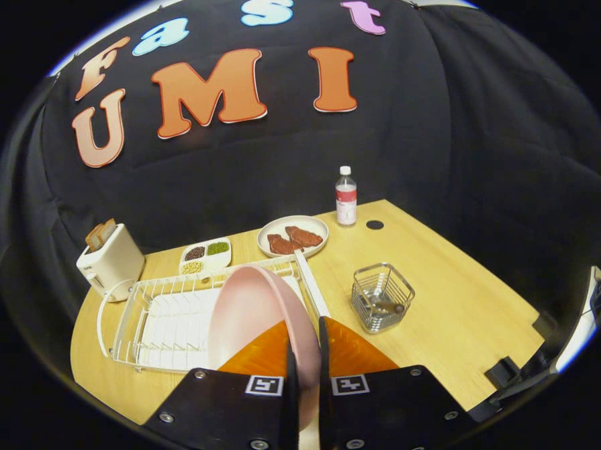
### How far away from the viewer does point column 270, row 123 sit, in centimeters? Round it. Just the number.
60

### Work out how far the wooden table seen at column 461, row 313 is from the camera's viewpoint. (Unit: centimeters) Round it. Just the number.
28

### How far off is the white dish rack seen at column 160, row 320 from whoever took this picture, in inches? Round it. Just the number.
14

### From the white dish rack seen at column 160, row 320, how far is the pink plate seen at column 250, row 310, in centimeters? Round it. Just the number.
32

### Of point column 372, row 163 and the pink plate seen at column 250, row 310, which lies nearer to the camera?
pink plate seen at column 250, row 310

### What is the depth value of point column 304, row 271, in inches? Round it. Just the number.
12

